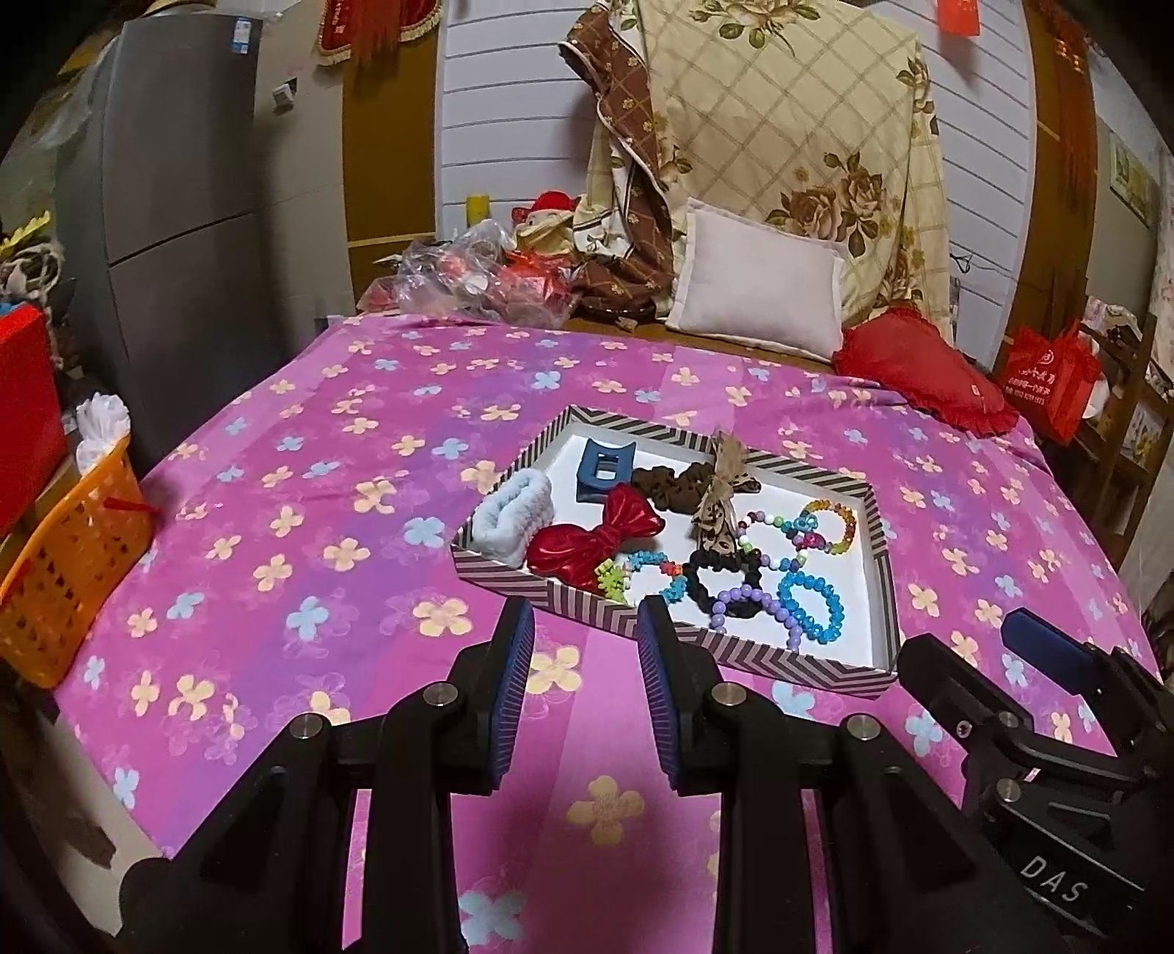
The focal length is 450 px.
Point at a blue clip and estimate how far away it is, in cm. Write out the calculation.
Location: (593, 485)
Opposite edges: (578, 469), (632, 474)
Size in pixels = √((632 − 578)² + (474 − 469)²) = 54 px
Actual size ≈ 4.8 cm
Distance from the camera = focal length × actual size ÷ size in pixels = 450 × 4.8 ÷ 54 = 40.0 cm
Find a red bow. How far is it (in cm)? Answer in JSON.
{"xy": [564, 551], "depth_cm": 33.3}
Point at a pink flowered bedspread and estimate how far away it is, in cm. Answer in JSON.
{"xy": [295, 581], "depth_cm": 31.5}
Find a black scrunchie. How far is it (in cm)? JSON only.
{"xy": [735, 561], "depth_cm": 34.4}
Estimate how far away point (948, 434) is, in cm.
58.7
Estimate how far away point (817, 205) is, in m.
0.837
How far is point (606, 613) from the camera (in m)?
0.287
